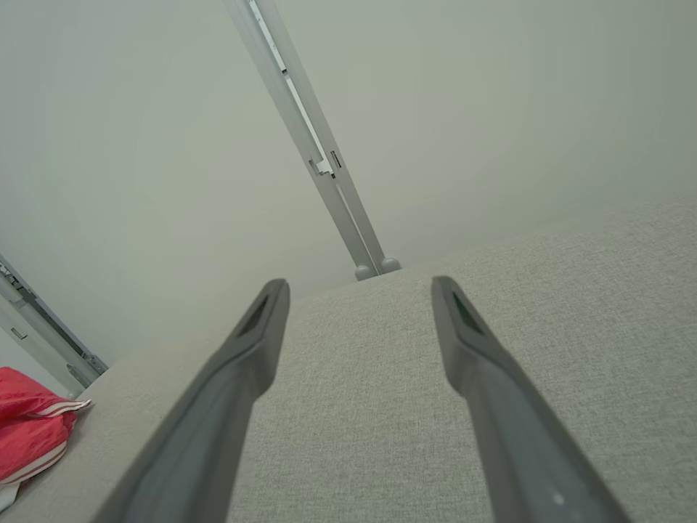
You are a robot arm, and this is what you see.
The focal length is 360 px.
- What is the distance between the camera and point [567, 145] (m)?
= 0.631
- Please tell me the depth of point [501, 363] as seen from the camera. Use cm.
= 7.9
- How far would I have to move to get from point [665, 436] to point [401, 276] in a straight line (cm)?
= 30.9
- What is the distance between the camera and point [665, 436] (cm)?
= 19.1
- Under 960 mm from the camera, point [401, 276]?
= yep
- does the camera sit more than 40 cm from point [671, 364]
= nope
